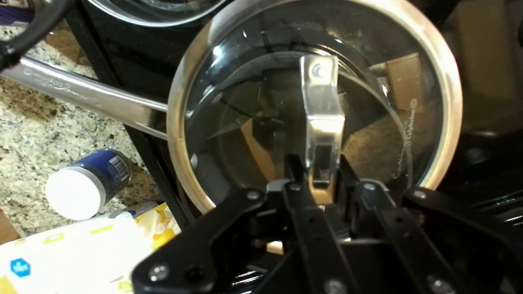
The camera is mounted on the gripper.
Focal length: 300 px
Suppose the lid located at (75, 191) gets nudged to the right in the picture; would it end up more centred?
yes
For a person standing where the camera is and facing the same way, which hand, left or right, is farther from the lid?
right
